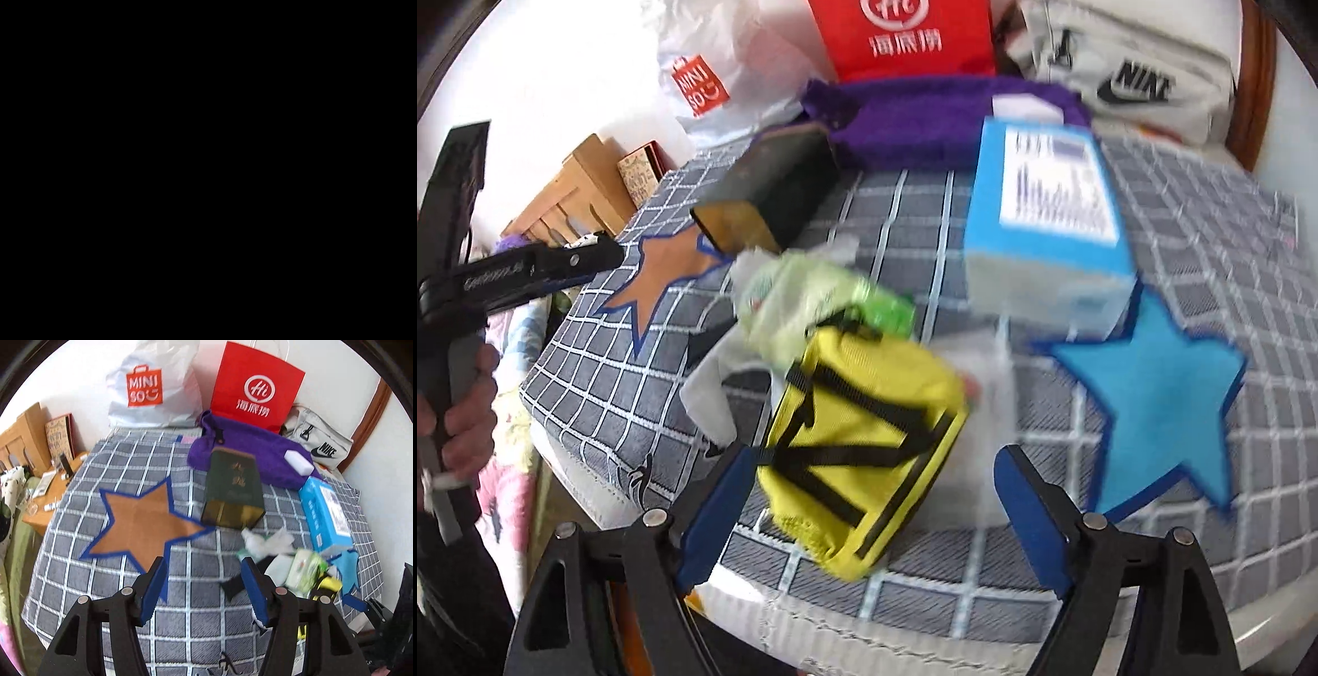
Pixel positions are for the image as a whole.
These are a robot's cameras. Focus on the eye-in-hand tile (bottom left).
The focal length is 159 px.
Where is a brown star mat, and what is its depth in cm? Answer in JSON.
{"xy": [144, 521], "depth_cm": 21.9}
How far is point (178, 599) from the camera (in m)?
0.175
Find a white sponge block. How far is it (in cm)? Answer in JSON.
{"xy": [299, 461], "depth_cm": 35.3}
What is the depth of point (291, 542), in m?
0.221
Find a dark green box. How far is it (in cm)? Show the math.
Position in the image: (232, 490)
Edge pixels: (205, 484), (263, 493)
Span in pixels = √((263 - 205)² + (493 - 484)²) = 59 px
Actual span ≈ 8.0 cm
Distance from the camera = focal length · actual span / span in pixels = 159 · 8.0 / 59 = 21.6 cm
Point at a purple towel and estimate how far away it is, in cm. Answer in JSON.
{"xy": [253, 448], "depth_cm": 37.8}
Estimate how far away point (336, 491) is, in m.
0.401
